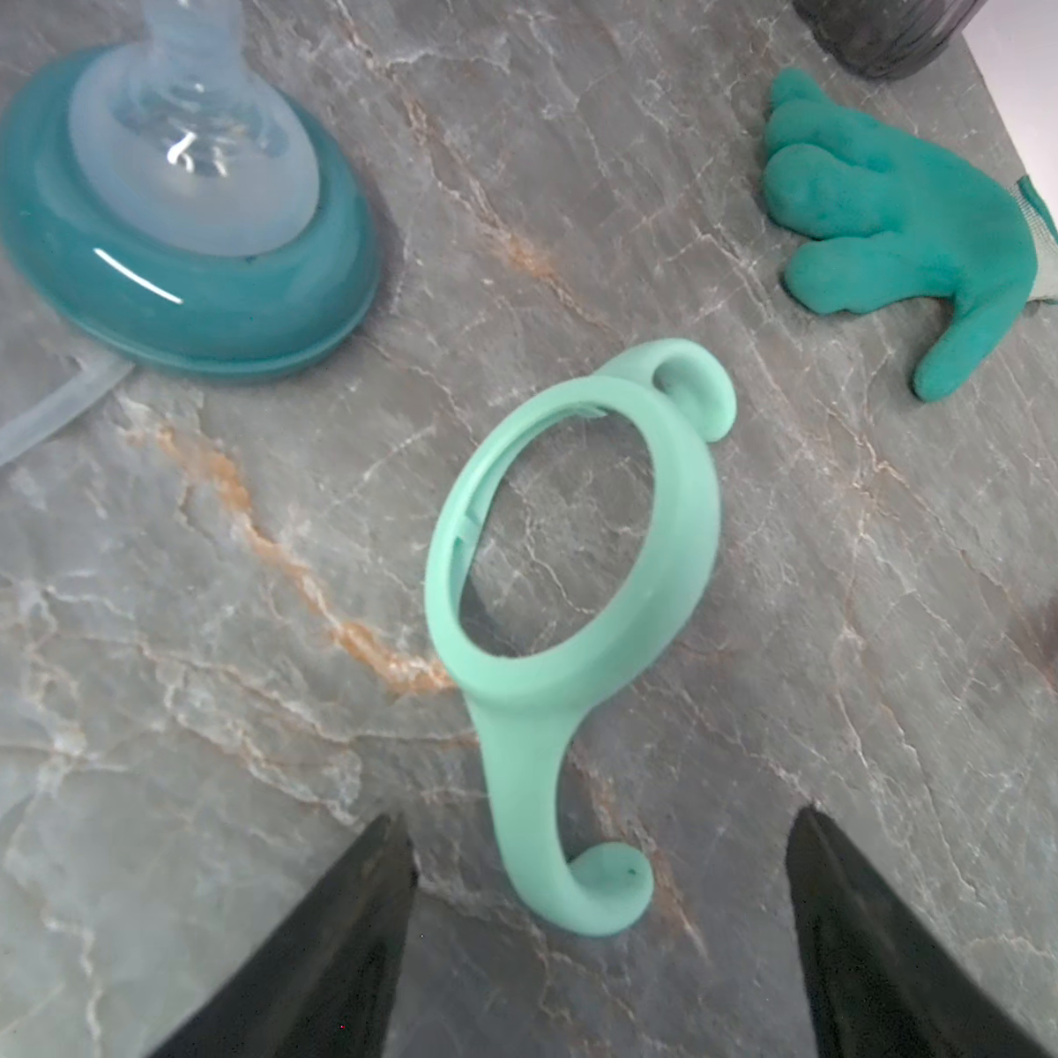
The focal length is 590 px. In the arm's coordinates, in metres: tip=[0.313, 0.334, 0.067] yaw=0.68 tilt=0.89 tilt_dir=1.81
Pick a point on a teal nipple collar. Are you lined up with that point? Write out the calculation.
Teal nipple collar: pixel (524, 751)
Where the gripper would land, going straight down: (548, 831)
Error right in the image ~ -0.009 m
Error up in the image ~ 0.013 m
Image right, in the arm's axes = (cos(yaw), sin(yaw)) = (cos(0.68), sin(0.68)) = (0.778, 0.629)
Image up, in the arm's axes = (-sin(yaw), cos(yaw)) = (-0.629, 0.778)
Move = error right * image right + error up * image up = -0.009 * (0.778, 0.629) + 0.013 * (-0.629, 0.778) = (-0.015, 0.004) m
New position = tip + move = (0.313, 0.334) + (-0.015, 0.004) = (0.298, 0.338) m
Distance to move = sqrt((-0.015)**2 + 0.004**2) = 0.016 m
Lined up (within 0.02 m)? 0.016 < 0.02, so yes
